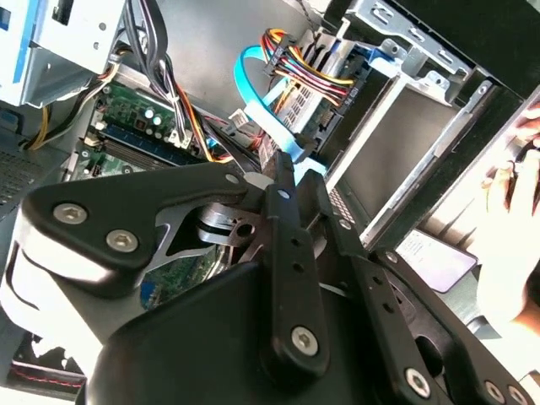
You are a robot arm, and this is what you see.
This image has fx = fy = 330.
From the viewpoint of this photo, the spot at (x=85, y=288) is 2.7 inches away.
In the comparison between the spot at (x=366, y=243) and the spot at (x=419, y=80), the closer to the camera is the spot at (x=419, y=80).
The nearer to the camera, of the spot at (x=397, y=309) and the spot at (x=127, y=348), is the spot at (x=127, y=348).
The range from the camera to the spot at (x=443, y=161) is 8.2 inches.
The estimated distance from the spot at (x=419, y=80) to the spot at (x=85, y=288) is 8.1 inches.
Relative to the camera, the spot at (x=122, y=307) sits at a depth of 2.7 inches.
